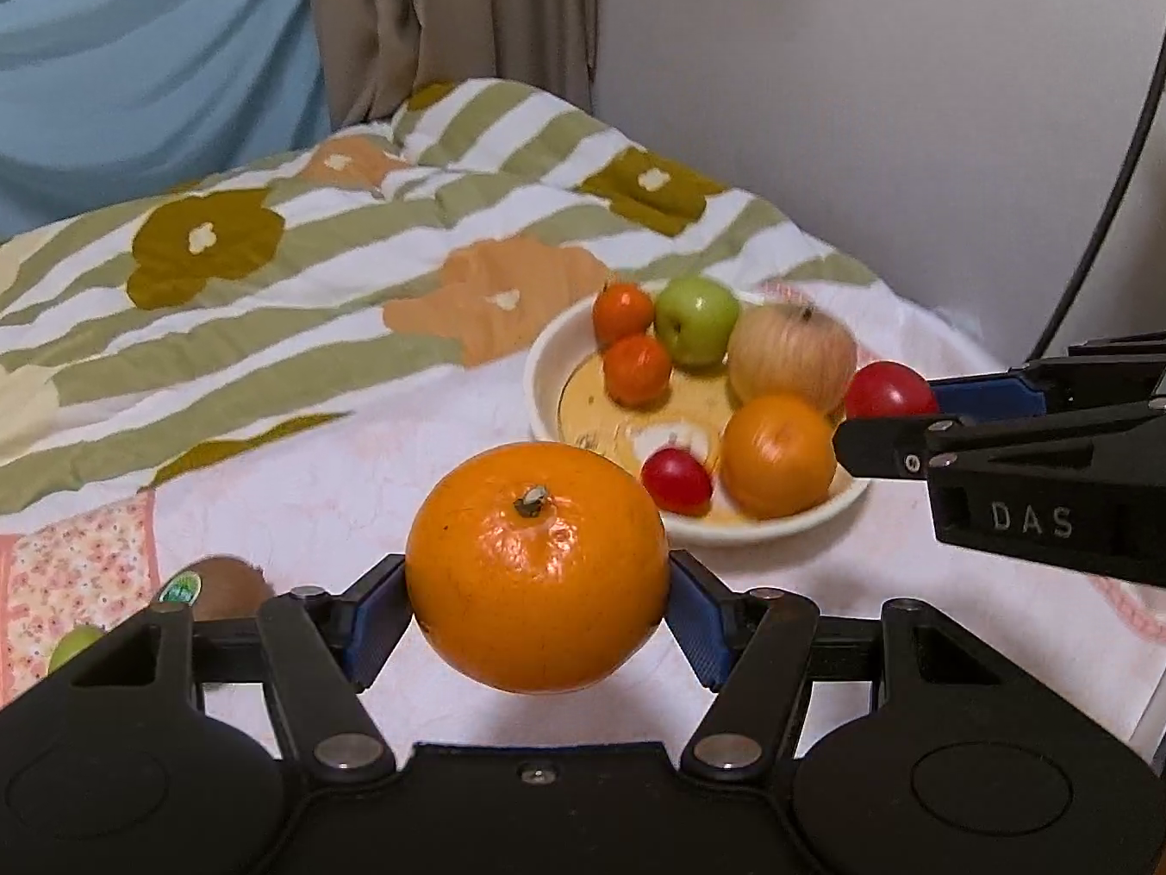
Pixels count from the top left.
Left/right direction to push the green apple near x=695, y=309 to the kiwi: left.
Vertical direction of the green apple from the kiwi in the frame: up
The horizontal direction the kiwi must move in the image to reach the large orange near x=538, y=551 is right.
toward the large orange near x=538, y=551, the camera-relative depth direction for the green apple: closer
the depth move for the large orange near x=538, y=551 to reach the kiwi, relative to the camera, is farther
